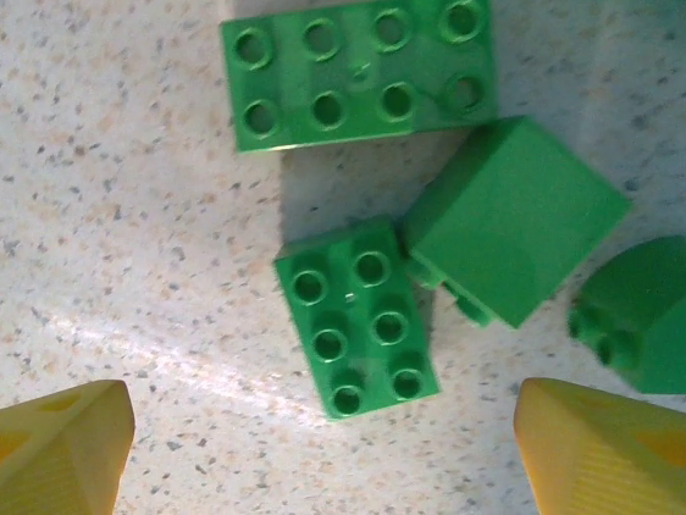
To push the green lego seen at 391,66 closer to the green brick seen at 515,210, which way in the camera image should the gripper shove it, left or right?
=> right
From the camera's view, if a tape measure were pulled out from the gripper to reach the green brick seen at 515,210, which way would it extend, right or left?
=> right
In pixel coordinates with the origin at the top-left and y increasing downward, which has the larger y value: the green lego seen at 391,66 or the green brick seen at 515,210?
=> the green brick
